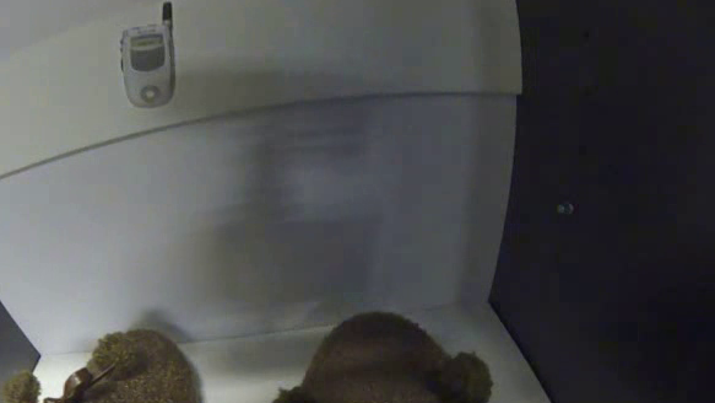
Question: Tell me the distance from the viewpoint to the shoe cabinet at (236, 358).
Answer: 213 mm

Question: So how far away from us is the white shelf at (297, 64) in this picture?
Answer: 171 mm

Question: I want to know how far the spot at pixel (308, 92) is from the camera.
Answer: 177 mm

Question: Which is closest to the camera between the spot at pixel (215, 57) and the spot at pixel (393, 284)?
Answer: The spot at pixel (215, 57)

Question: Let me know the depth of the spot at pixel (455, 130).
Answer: 196 mm

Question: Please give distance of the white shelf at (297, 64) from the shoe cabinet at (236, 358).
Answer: 188 mm

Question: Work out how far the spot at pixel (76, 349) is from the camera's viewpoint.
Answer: 223 mm

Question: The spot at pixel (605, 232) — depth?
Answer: 141 mm

